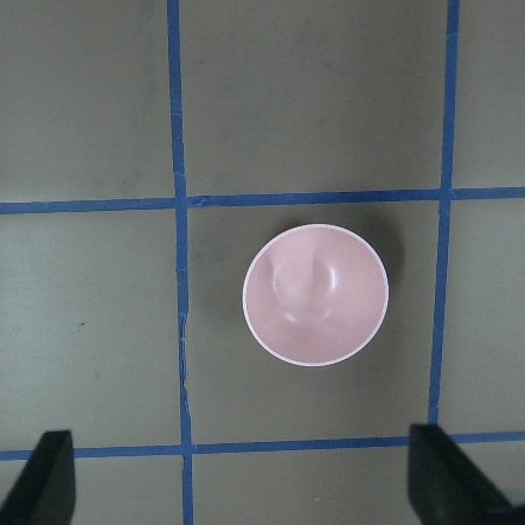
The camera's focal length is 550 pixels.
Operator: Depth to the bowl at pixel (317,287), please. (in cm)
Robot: It's 49.7 centimetres away.
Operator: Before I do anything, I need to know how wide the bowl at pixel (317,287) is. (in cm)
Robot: It's about 11.7 centimetres across.
